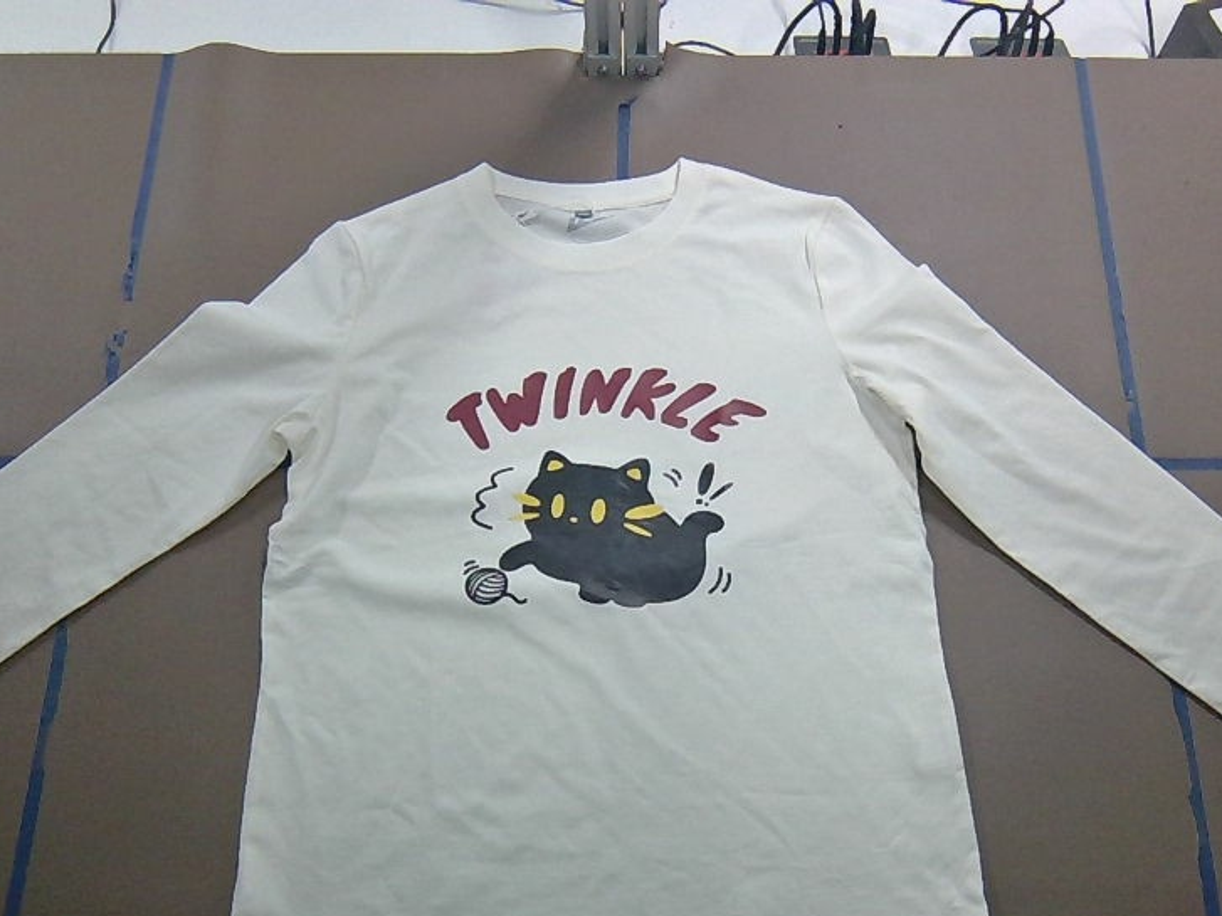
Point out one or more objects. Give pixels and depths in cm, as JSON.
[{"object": "aluminium frame post", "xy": [622, 39], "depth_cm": 99.0}]
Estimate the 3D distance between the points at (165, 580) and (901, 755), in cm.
54.5
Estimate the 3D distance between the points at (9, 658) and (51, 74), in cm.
54.6
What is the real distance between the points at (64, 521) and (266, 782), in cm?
26.1
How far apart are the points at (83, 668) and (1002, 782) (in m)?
0.654
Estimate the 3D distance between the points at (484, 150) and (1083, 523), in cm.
58.6
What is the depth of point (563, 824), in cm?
79.7
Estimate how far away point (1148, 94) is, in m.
1.030
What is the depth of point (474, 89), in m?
1.030
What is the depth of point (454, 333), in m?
0.936
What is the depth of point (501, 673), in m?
0.840
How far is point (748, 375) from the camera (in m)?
0.923
